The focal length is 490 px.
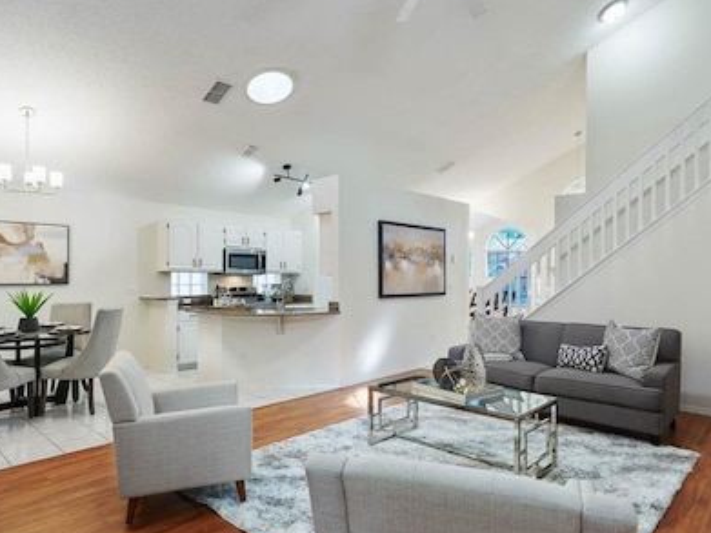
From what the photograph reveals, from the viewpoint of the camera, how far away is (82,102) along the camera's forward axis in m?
4.68

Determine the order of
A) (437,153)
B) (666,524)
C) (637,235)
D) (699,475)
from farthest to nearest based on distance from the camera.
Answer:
1. (437,153)
2. (637,235)
3. (699,475)
4. (666,524)

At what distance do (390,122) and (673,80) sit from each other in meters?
3.20

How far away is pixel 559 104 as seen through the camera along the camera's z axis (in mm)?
6862

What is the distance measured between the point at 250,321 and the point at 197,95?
242 centimetres

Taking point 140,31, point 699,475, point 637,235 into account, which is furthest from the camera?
point 637,235

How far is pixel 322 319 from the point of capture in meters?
5.73

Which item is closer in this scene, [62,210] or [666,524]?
[666,524]

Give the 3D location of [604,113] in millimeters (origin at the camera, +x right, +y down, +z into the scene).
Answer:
(3007, -1839, 5835)

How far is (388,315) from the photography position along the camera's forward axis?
6329mm

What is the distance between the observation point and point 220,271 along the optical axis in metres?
7.59

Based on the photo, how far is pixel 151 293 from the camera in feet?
23.5

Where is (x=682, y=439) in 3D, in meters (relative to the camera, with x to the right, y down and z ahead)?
(2.59, 1.36, 3.78)

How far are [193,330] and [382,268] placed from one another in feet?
9.38

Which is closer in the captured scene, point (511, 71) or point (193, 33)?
point (193, 33)

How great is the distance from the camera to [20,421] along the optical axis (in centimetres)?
448

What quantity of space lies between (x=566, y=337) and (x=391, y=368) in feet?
7.82

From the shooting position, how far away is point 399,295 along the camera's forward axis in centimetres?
644

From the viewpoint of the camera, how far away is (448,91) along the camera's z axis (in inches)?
227

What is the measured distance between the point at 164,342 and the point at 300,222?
10.4 feet

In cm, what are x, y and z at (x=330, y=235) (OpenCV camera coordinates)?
(-29, -36, 576)

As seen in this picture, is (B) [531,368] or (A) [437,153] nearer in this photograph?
(B) [531,368]

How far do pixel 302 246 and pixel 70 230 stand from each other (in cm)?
360
